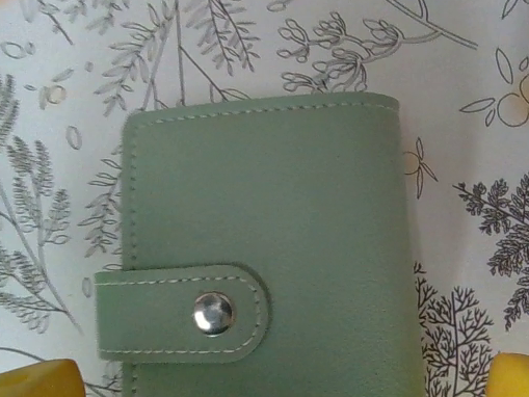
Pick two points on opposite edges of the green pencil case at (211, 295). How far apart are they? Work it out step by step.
Actual span ≈ 7.9 cm
Edges: (97, 304), (413, 280)
Span in the image = sqrt((413 - 97)^2 + (304 - 280)^2) = 317 px
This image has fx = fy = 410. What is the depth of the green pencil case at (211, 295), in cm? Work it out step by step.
Distance = focal length * actual span / span in the image = 410 * 7.9 / 317 = 10.2 cm
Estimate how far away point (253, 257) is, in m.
0.097
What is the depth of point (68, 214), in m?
0.125
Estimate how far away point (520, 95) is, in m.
0.115
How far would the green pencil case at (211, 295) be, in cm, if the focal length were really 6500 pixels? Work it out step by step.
Distance = focal length * actual span / span in the image = 6500 * 7.9 / 317 = 162.0 cm
